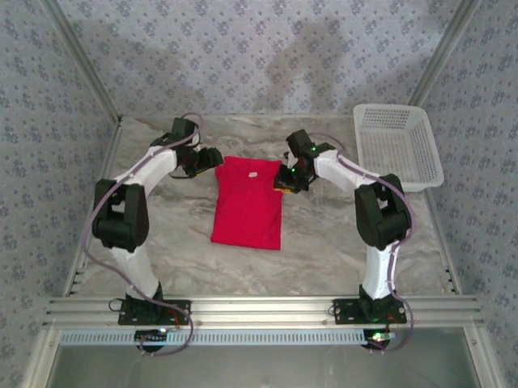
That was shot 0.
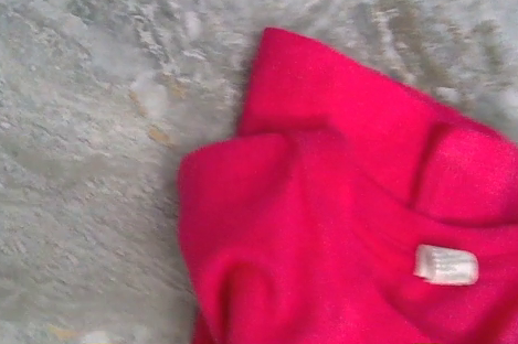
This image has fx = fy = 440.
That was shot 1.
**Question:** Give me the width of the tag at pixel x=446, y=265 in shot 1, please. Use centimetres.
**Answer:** 1.8cm

